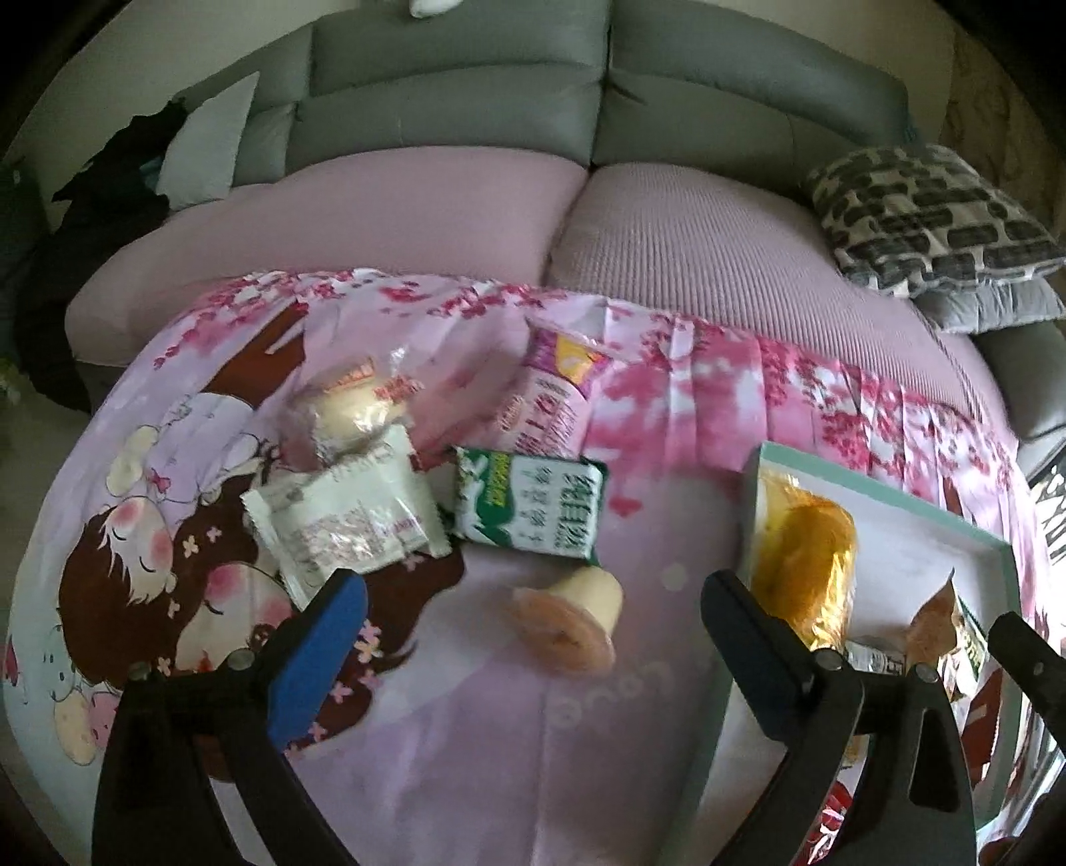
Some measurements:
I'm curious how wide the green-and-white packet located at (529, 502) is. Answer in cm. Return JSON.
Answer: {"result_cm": 4.1}
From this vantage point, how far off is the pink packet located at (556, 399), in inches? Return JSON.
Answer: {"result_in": 8.0}
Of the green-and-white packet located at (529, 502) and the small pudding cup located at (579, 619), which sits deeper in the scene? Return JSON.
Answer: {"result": "green-and-white packet"}
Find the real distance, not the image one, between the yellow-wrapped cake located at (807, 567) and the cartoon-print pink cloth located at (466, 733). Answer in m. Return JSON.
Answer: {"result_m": 0.160}
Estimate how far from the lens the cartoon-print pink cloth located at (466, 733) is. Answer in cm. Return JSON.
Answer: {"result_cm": 14.4}
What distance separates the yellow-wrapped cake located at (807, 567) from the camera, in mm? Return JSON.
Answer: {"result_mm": 139}
